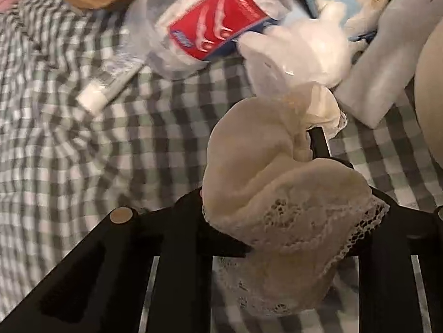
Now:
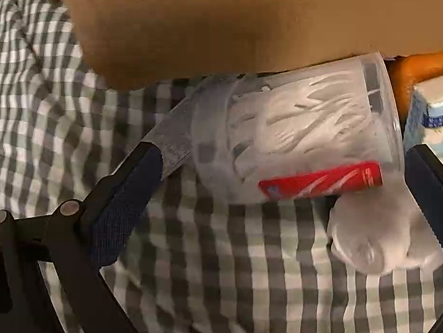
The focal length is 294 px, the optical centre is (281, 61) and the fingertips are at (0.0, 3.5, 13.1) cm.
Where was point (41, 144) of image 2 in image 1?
[39, 91]
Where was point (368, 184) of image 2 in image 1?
[247, 10]
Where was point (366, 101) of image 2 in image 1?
out of view
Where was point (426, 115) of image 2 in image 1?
out of view
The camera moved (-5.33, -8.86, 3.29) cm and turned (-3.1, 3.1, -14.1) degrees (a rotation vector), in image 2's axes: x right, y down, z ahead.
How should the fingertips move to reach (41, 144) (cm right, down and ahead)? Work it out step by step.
Same point in image 1: (39, 91)
Lens distortion: too large to triangulate
Depth ≈ 13.6 cm
Right of the camera ≈ -15.3 cm
Down from the camera ≈ 5.3 cm
Offset = (right, down, depth) − fingertips = (-15.3, 5.3, 13.6) − (0.0, 3.5, 13.1) = (-15.3, 1.8, 0.5) cm
Is that point where the fingertips would close? no
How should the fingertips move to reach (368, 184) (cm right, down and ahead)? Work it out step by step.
Same point in image 1: (247, 10)
Lens distortion: large, but it has little effect on this depth
Corrected for the turn = (247, 10) rotated by (3.1, -3.1, 14.1) degrees = (246, -16)
Shift in y = -16 − 184 = -200 px
Pixels from centre = -16 − 61 = -77 px
Depth = (focal length × move down − pixels from centre × move ahead) / shift = (294 × (-8.86) − (-77) × 3.29) / (-200) = (-2604.84 − (-253.33)) / (-200) = -2351.51 / (-200) = 11.8 cm
Right of the camera ≈ 3.8 cm
Down from the camera ≈ 5.4 cm
Offset = (right, down, depth) − fingertips = (3.8, 5.4, 11.8) − (0.0, 3.5, 13.1) = (3.8, 1.9, -1.3) cm
Is that point where the fingertips would close? maybe
